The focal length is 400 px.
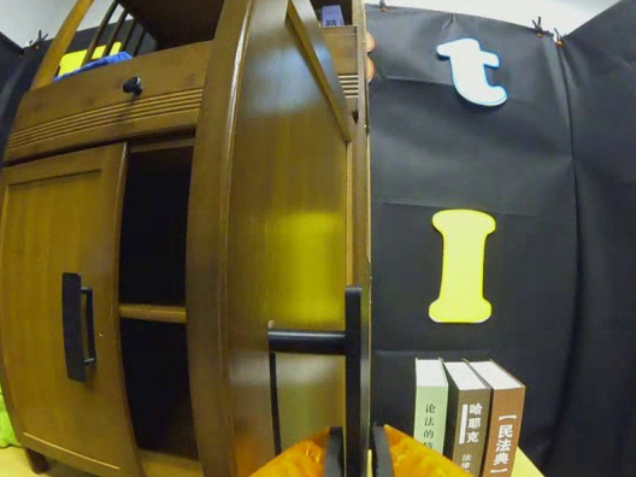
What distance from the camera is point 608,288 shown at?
77.3cm

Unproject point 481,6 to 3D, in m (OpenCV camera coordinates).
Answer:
(0.615, -1.049, 1.167)

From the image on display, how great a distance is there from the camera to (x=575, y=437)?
2.522 ft

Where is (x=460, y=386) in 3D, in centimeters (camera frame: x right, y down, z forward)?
(17.2, 20.4, 41.6)

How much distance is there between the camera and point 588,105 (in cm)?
87.7

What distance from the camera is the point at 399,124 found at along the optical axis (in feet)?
3.33

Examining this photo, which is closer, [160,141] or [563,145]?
[160,141]

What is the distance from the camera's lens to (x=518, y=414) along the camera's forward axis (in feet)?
1.21

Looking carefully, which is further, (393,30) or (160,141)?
(393,30)

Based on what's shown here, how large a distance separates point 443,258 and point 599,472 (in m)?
0.83

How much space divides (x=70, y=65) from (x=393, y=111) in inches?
40.54

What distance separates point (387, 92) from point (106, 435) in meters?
1.11

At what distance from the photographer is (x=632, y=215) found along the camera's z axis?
2.344 ft

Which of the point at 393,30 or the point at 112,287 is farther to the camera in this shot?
the point at 393,30

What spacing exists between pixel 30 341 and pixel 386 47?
1.23 m

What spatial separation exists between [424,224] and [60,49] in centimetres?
97.5

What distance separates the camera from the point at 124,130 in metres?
0.43

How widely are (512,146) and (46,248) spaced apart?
1.11 metres

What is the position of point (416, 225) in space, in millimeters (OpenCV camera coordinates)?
(255, -38, 980)

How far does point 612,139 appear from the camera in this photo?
78.5 centimetres

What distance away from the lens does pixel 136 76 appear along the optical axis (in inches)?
17.74
